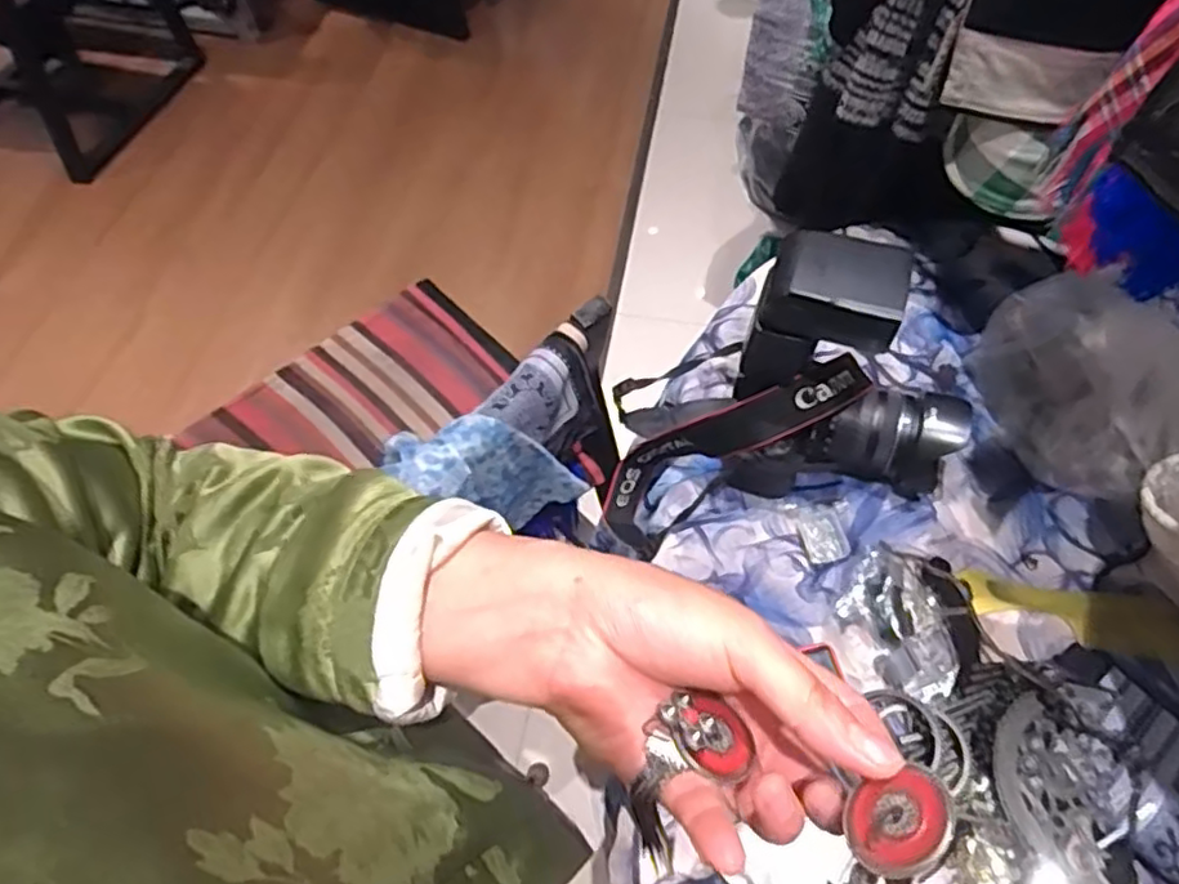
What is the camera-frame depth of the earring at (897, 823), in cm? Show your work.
Edges: (909, 764), (909, 882)
Real size parallel to the image plane ≈ 3.5 cm
Size in pixels = 882 − 764 = 118 px
Focal length ≈ 770 px
Distance = focal length × real size ÷ size in pixels = 770 × 3.5 ÷ 118 = 22.8 cm
